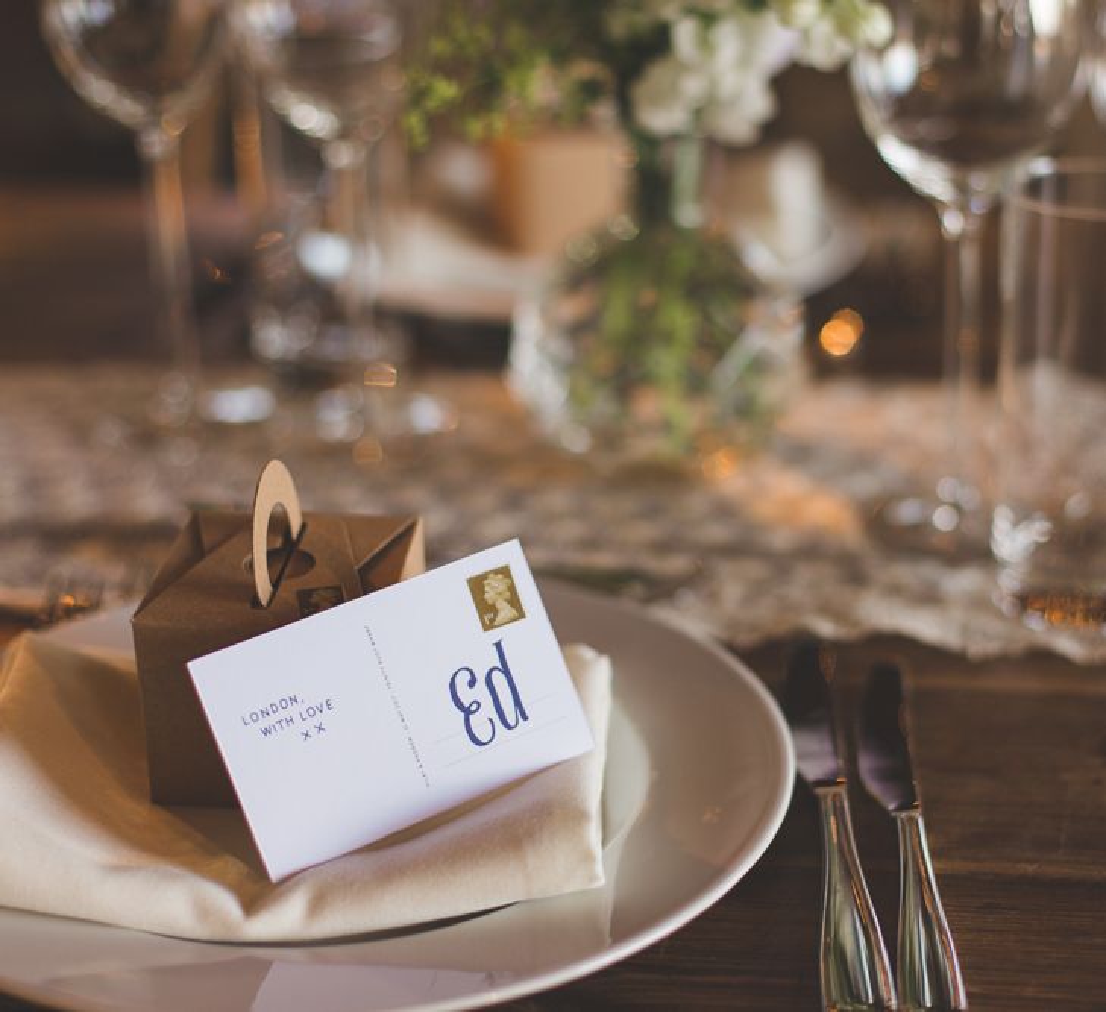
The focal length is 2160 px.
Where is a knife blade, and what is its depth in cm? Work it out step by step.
Pixel: (812, 715)
Edge pixels: (804, 641), (821, 785)
Apparent size = sqrt((821 - 804)**2 + (785 - 641)**2) = 145 px
True size ~ 4.9 cm
Distance = focal length * true size / apparent size = 2160 * 4.9 / 145 = 73.0 cm
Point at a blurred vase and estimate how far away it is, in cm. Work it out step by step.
Pixel: (657, 331)
Edge pixels: (633, 462), (694, 137)
Apparent size = sqrt((694 - 633)**2 + (462 - 137)**2) = 331 px
True size ~ 16.0 cm
Distance = focal length * true size / apparent size = 2160 * 16.0 / 331 = 104.4 cm
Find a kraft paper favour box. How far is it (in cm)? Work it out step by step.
Pixel: (235, 613)
Edge pixels: (147, 756), (339, 516)
Apparent size = sqrt((339 - 147)**2 + (756 - 516)**2) = 307 px
True size ~ 9.1 cm
Distance = focal length * true size / apparent size = 2160 * 9.1 / 307 = 64.0 cm
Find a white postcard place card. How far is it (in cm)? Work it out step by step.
Pixel: (392, 709)
Edge pixels: (231, 776), (556, 639)
Apparent size = sqrt((556 - 231)**2 + (776 - 639)**2) = 353 px
True size ~ 10.1 cm
Distance = focal length * true size / apparent size = 2160 * 10.1 / 353 = 61.8 cm
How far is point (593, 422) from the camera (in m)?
1.06
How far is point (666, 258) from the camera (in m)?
1.03
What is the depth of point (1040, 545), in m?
0.91
